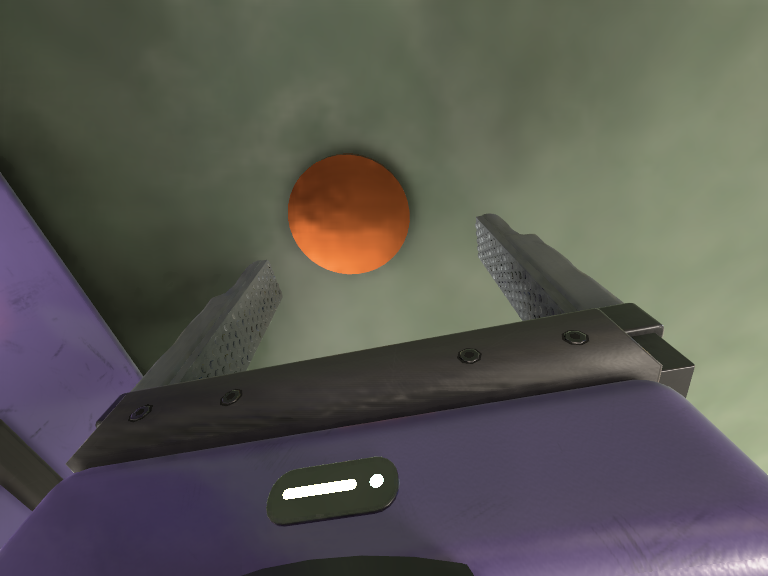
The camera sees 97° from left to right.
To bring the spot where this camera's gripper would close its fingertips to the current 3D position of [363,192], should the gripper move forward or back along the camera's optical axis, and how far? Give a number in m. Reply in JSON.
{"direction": "forward", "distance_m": 0.032}

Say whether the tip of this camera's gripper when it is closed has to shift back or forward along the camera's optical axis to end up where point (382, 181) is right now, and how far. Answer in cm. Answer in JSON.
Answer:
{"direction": "forward", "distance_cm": 2.9}

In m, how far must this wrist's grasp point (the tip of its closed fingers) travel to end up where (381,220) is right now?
0.050

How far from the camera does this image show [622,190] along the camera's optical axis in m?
0.228

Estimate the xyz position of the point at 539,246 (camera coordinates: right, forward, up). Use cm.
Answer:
(5.9, 12.9, 1.6)

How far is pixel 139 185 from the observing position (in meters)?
0.220

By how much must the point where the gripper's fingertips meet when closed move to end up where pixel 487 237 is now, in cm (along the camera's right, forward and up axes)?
(5.3, -2.9, 0.7)

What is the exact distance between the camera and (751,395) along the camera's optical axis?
32.0cm

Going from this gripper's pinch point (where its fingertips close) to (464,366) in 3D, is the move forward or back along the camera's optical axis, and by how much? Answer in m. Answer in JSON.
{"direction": "back", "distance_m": 0.119}

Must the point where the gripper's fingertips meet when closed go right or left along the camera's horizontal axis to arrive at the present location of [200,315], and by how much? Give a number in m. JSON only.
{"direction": "left", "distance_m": 0.068}

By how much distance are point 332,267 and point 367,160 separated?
7.6 centimetres

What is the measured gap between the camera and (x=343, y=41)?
0.613 feet

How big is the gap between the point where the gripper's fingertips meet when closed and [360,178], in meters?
0.060

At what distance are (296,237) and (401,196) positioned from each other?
0.247 feet

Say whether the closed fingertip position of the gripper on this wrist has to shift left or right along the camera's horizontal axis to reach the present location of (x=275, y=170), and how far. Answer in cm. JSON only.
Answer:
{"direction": "left", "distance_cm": 6.4}

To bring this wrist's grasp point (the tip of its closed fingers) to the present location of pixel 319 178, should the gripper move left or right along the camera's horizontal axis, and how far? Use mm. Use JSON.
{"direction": "left", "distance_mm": 35}

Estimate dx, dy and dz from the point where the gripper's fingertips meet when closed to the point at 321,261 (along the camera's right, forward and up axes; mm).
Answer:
(-38, 54, 3)

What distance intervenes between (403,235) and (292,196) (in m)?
0.076

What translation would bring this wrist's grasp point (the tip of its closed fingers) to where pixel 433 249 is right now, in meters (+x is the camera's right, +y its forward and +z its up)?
(0.041, 0.060, 0.012)

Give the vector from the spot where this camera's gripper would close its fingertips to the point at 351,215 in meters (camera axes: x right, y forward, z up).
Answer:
(-0.016, 0.039, 0.032)
